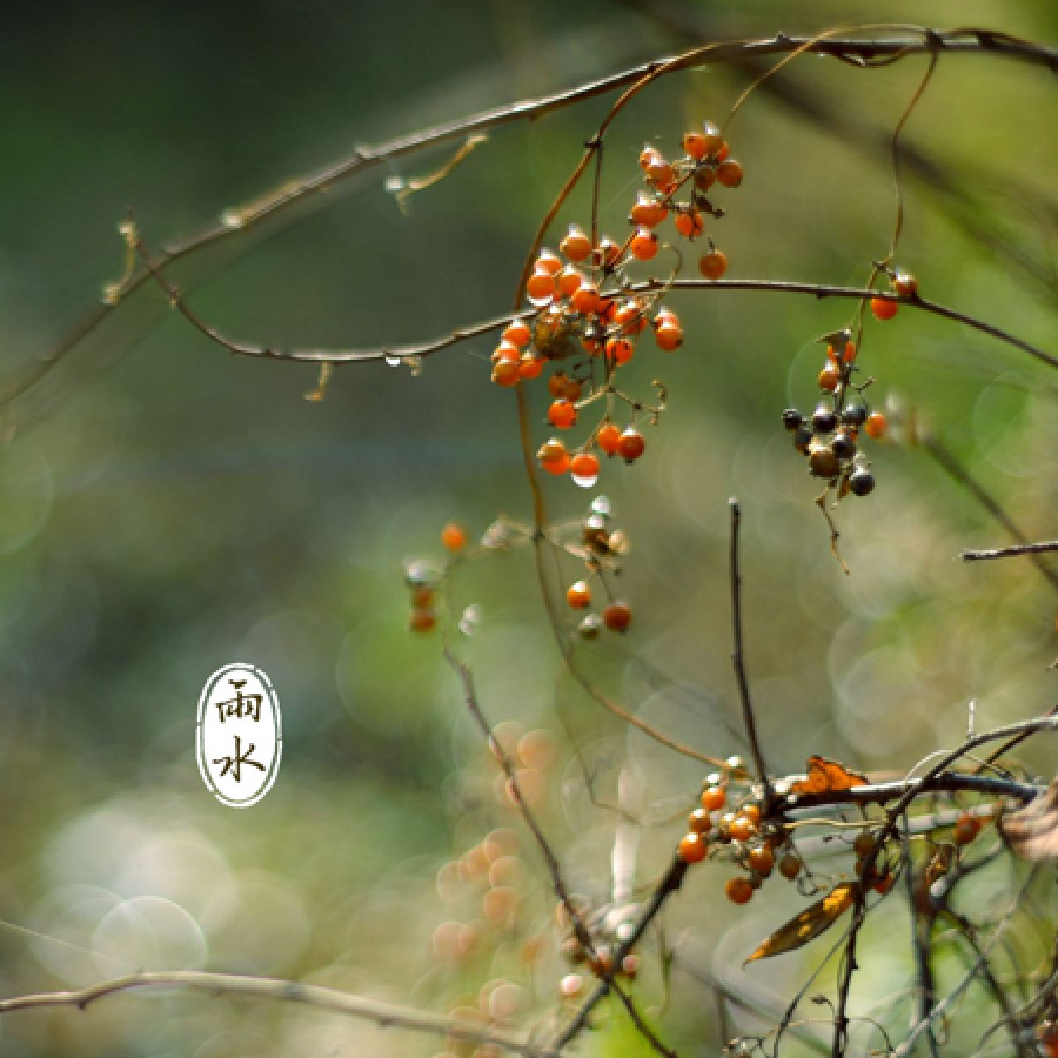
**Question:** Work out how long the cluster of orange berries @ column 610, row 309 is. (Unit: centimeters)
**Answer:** about 8.8 centimeters

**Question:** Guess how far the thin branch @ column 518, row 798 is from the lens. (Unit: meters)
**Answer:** about 0.434 meters

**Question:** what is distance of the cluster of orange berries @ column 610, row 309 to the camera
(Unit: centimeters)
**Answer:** about 42.0 centimeters

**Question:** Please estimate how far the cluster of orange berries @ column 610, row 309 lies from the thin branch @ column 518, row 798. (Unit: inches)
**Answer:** about 4.6 inches

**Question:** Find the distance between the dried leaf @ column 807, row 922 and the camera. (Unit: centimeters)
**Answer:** about 42.8 centimeters

